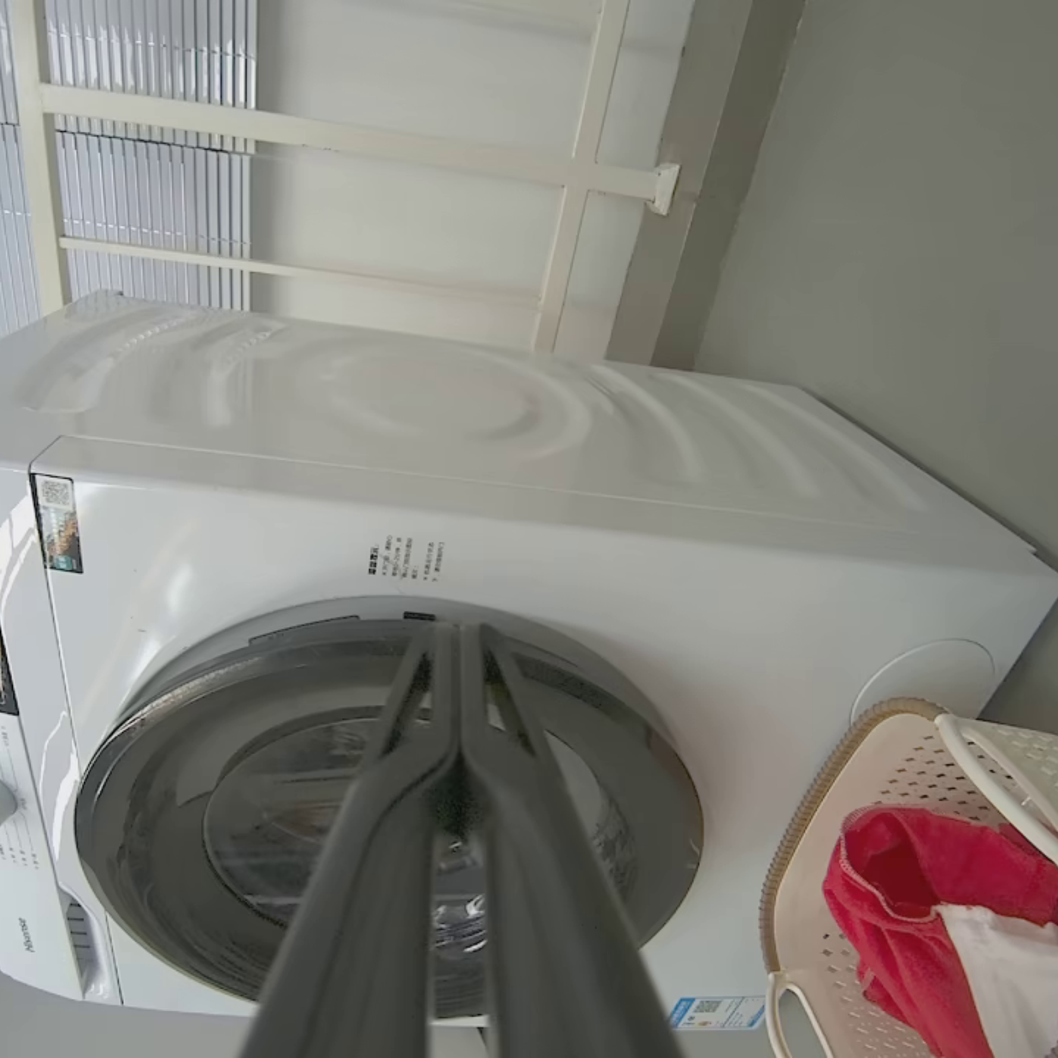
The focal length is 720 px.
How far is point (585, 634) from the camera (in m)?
0.481
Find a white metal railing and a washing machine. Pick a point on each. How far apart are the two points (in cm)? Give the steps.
White metal railing: at (576, 174), depth ≈ 108.4 cm
Washing machine: at (184, 497), depth ≈ 43.5 cm
Difference across the image ≈ 63.9 cm
Depth difference = 108.4 − 43.5 = 64.9 cm
Distance = √(difference across the image² + depth difference²) = √(63.9² + 64.9²) = 91.1 cm
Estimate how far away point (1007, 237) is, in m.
0.568
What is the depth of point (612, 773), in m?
0.489
